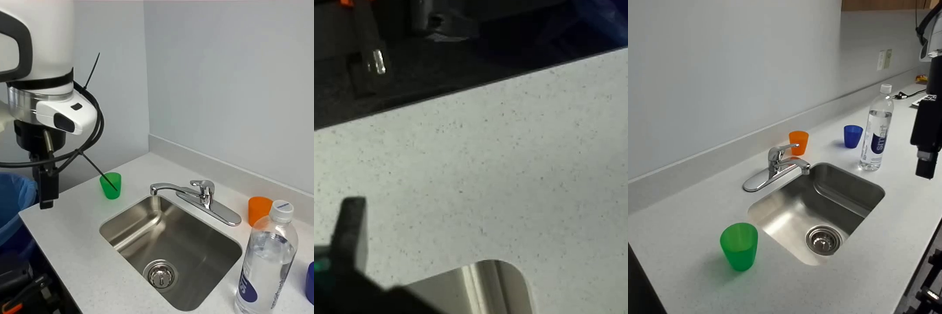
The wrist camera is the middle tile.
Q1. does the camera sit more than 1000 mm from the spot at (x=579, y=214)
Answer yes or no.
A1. No.

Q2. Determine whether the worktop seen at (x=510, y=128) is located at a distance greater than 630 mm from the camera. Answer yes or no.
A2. No.

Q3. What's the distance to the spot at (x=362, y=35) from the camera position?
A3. 390 mm.

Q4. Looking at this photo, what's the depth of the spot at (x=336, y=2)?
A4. 399 mm.

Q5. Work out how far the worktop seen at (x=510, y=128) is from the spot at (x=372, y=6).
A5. 159 mm.

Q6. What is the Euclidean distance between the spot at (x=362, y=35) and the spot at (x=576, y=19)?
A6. 407 mm.

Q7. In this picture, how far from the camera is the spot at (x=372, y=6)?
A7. 405 mm.

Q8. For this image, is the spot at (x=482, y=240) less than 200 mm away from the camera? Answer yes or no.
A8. No.

